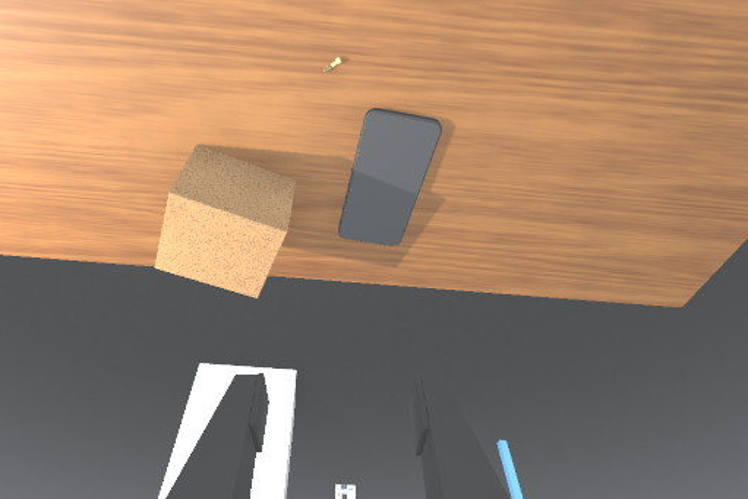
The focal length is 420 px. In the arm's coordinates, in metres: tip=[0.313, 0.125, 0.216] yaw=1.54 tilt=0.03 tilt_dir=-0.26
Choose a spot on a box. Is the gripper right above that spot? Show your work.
Box: pixel (224, 221)
Where the gripper would land: (343, 68)
Error right in the picture ~ -0.099 m
Error up in the picture ~ -0.097 m
Picture right, in the arm's axes = (cos(yaw), sin(yaw)) = (cos(1.54), sin(1.54)) = (0.031, 1.000)
Picture up, in the arm's axes = (-sin(yaw), cos(yaw)) = (-1.000, 0.031)
Move = error right * picture right + error up * picture up = -0.099 * (0.031, 1.000) + (-0.097) * (-1.000, 0.031) = (0.094, -0.102) m
Target = tip + move = (0.313, 0.125) + (0.094, -0.102) = (0.407, 0.023) m
Length of the move = sqrt(0.094**2 + (-0.102)**2) = 0.139 m
Lined up (within 0.02 m)? 0.139 >= 0.02, so no
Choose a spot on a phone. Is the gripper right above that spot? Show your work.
Phone: pixel (387, 174)
Where the gripper would land: (343, 68)
Error right in the picture ~ 0.043 m
Error up in the picture ~ -0.096 m
Picture right, in the arm's axes = (cos(yaw), sin(yaw)) = (cos(1.54), sin(1.54)) = (0.031, 1.000)
Picture up, in the arm's axes = (-sin(yaw), cos(yaw)) = (-1.000, 0.031)
Move = error right * picture right + error up * picture up = 0.043 * (0.031, 1.000) + (-0.096) * (-1.000, 0.031) = (0.097, 0.040) m
Target = tip + move = (0.313, 0.125) + (0.097, 0.040) = (0.410, 0.165) m
Length of the move = sqrt(0.097**2 + 0.040**2) = 0.105 m
Lined up (within 0.02 m)? 0.105 >= 0.02, so no
